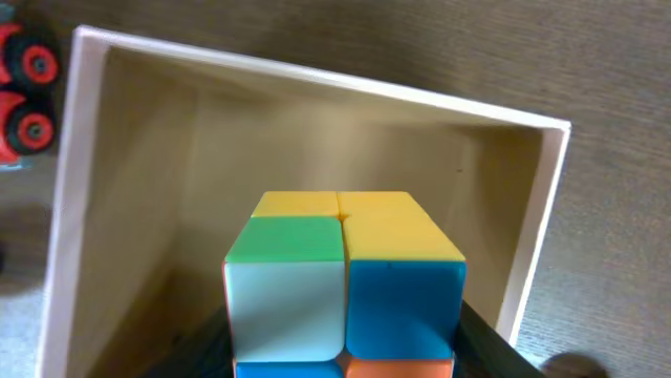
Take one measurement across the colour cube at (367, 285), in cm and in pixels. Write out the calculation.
Physical span ≈ 4.8 cm
Opposite edges: (224, 285), (462, 285)
Span in pixels = 462 − 224 = 238 px
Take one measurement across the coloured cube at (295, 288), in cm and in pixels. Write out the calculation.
Physical span ≈ 2.4 cm
Opposite edges: (226, 290), (344, 288)
Span in pixels = √((344 − 226)² + (290 − 288)²) = 118 px
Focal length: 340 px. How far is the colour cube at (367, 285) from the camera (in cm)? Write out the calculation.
Depth = focal length × physical span ÷ span in pixels = 340 × 4.8 ÷ 238 = 6.9 cm
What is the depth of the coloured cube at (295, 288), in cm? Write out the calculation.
Depth = focal length × physical span ÷ span in pixels = 340 × 2.4 ÷ 118 = 6.9 cm
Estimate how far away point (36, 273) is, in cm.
24.8
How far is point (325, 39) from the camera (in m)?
0.23
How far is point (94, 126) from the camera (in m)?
0.14
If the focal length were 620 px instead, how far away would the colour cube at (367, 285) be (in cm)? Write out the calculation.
Depth = focal length × physical span ÷ span in pixels = 620 × 4.8 ÷ 238 = 12.5 cm
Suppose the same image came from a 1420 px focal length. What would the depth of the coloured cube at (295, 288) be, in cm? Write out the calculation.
Depth = focal length × physical span ÷ span in pixels = 1420 × 2.4 ÷ 118 = 28.9 cm
